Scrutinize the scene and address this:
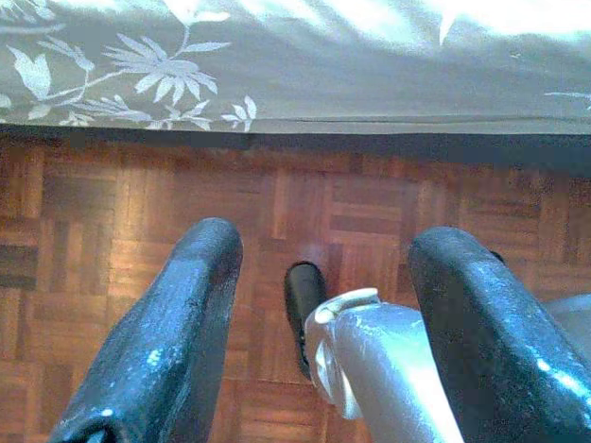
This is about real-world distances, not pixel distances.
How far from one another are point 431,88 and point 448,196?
1.289 ft

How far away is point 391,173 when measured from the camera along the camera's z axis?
2.189ft

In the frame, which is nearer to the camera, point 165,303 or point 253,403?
point 165,303

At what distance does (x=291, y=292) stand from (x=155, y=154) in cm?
33.3

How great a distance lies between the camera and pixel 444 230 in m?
0.094

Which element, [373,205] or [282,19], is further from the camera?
[373,205]

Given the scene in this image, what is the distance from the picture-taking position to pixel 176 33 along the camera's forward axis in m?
0.277

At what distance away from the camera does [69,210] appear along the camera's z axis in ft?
2.182

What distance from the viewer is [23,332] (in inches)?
26.59

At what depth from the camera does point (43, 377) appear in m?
0.677

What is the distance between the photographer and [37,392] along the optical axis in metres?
0.681

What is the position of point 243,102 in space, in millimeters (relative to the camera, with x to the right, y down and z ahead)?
(-51, -115, 368)

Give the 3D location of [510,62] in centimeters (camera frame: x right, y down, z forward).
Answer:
(16.1, -11.9, 28.2)

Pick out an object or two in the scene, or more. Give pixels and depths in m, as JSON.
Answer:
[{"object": "floor", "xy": [372, 203], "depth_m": 0.669}]

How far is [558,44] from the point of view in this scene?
266mm

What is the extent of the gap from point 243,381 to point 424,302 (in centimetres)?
65.4

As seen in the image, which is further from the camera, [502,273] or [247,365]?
[247,365]

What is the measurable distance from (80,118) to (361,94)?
29.4 cm
